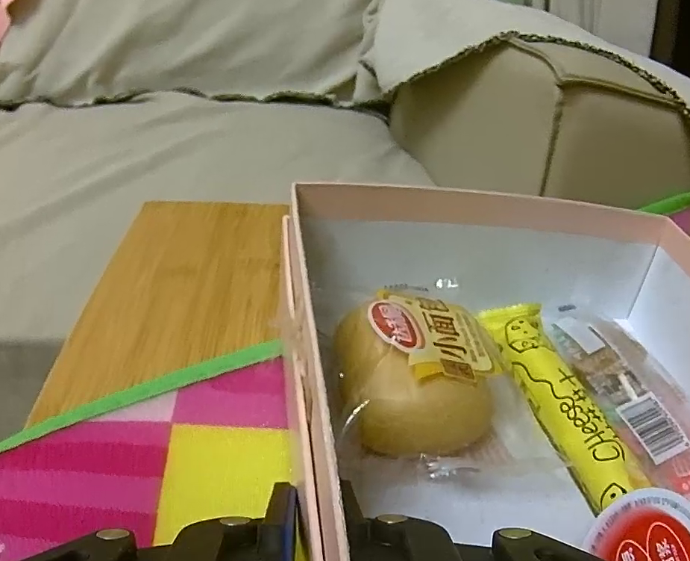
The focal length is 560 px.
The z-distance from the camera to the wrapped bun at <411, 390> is 7.1 inches.
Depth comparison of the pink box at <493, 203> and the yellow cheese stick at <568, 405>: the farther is the pink box.
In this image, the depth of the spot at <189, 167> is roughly 23.1 inches.
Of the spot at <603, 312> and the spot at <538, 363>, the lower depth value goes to the spot at <538, 363>.
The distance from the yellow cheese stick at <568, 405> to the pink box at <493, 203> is 3.6 inches.
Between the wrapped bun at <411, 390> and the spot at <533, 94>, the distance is 12.0 inches.
